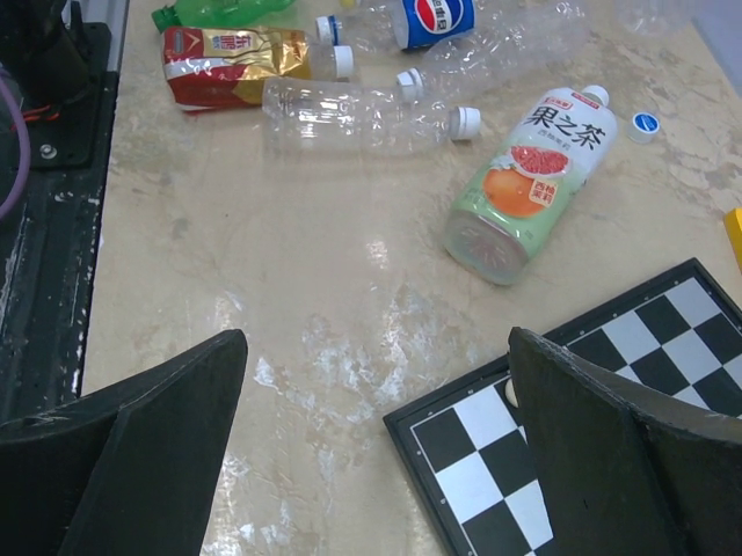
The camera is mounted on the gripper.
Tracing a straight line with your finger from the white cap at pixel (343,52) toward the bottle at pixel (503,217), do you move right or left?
right

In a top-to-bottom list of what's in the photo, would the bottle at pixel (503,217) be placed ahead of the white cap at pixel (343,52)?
no

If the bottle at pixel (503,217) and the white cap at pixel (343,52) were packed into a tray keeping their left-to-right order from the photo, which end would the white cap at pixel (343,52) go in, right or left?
left

